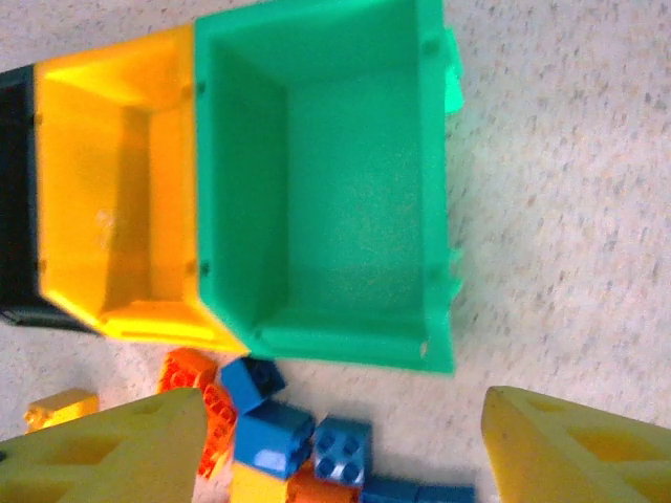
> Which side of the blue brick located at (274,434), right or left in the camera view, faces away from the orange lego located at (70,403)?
right
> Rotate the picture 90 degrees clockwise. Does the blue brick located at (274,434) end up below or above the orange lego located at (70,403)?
below
